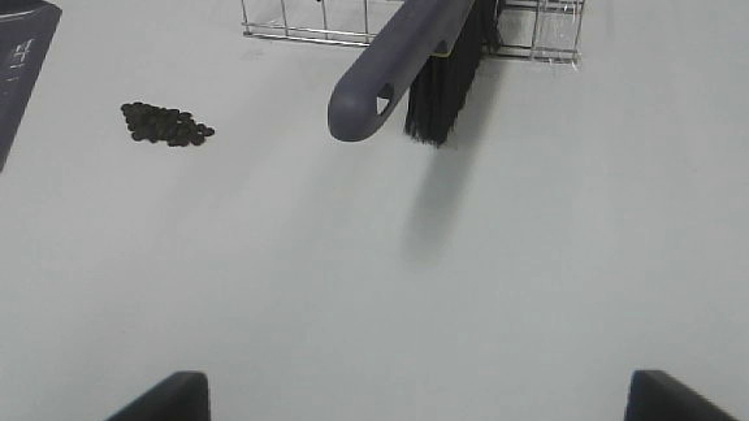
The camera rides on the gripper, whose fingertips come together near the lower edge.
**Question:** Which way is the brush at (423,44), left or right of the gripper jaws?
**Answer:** right

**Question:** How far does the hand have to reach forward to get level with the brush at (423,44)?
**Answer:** 31.4 cm

